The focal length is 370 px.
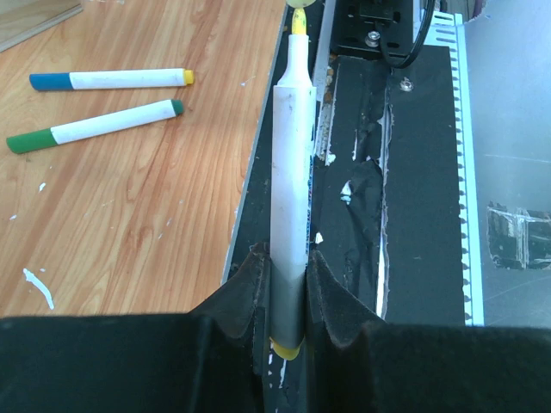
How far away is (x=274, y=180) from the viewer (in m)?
0.110

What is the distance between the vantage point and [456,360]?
0.032 meters

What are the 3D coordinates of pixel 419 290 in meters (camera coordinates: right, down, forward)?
(0.091, 0.053, 0.229)

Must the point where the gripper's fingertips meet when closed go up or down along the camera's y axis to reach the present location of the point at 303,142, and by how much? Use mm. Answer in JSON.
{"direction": "up", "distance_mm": 38}

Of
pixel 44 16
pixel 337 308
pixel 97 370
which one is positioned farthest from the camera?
pixel 44 16

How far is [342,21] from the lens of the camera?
325 mm

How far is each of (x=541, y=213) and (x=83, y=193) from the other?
12.59 inches

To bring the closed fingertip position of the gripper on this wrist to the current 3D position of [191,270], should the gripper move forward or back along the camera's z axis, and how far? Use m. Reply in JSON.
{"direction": "forward", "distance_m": 0.088}

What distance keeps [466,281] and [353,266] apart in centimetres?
7.3

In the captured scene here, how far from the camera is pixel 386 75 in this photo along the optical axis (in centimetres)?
30.4

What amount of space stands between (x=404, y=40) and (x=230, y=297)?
11.83 inches

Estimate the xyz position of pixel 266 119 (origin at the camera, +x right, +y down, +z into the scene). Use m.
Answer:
(-0.007, -0.067, 0.288)

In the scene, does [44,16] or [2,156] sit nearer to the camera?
[2,156]

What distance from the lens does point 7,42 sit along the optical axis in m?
0.312

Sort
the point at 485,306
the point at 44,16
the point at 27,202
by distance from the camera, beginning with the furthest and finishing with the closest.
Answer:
1. the point at 44,16
2. the point at 27,202
3. the point at 485,306

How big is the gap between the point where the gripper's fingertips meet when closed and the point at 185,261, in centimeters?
11.2

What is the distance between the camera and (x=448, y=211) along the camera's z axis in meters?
0.251

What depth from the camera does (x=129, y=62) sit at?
0.310m

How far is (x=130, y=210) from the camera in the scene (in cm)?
25.5

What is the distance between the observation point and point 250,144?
0.277 m

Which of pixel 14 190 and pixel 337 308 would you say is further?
pixel 14 190

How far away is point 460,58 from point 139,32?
27.7cm

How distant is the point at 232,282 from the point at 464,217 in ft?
0.674

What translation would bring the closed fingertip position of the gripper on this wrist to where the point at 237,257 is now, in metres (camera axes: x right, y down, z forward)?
(-0.031, 0.013, 0.093)

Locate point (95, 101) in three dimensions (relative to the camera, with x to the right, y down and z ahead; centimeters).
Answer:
(-13.9, -8.1, 29.3)

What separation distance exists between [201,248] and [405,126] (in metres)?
0.176
